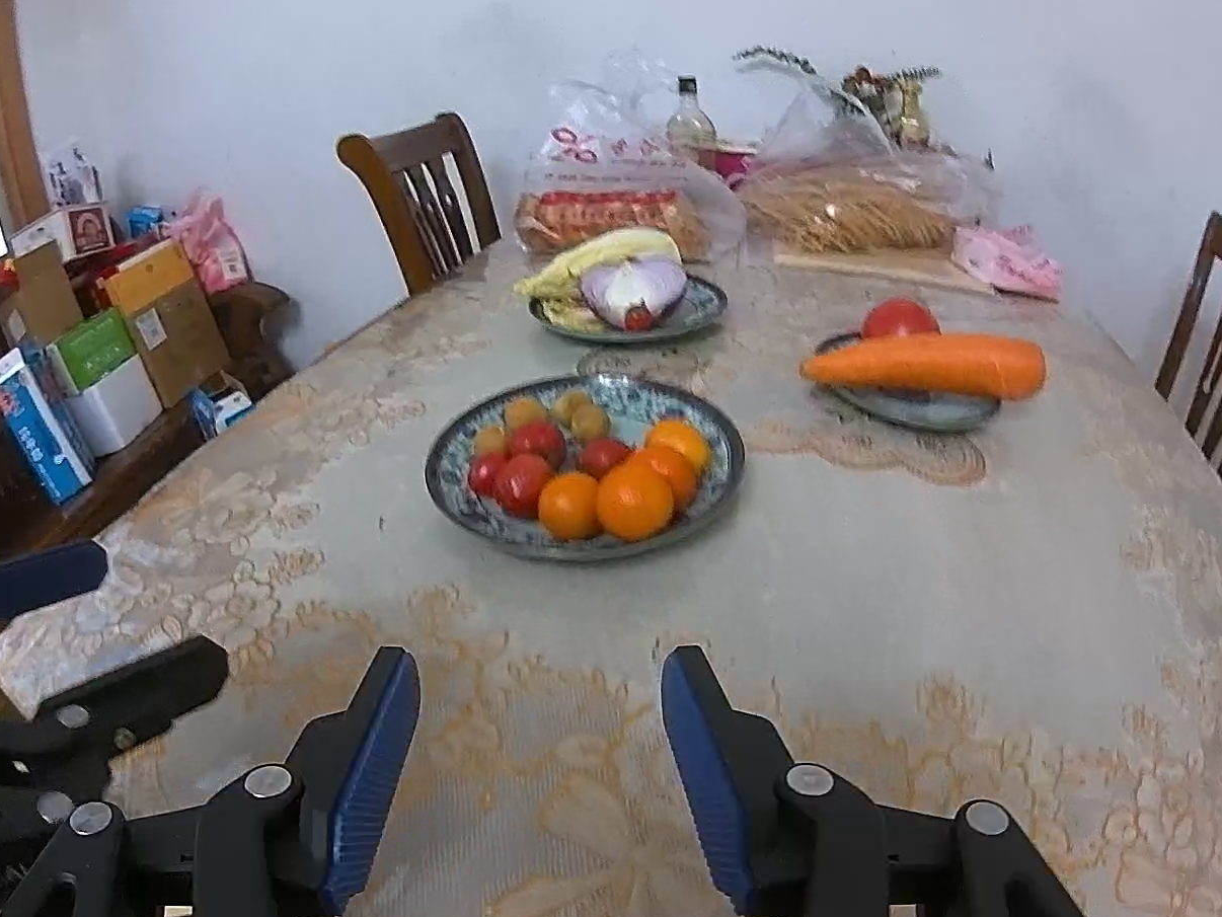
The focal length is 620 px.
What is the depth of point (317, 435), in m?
0.433
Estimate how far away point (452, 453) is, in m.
0.365
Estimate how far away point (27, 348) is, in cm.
112.9
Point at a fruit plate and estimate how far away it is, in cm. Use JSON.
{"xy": [634, 403], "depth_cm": 39.6}
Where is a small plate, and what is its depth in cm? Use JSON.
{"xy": [938, 412], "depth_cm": 36.4}
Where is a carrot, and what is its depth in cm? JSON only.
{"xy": [927, 362], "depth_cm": 34.4}
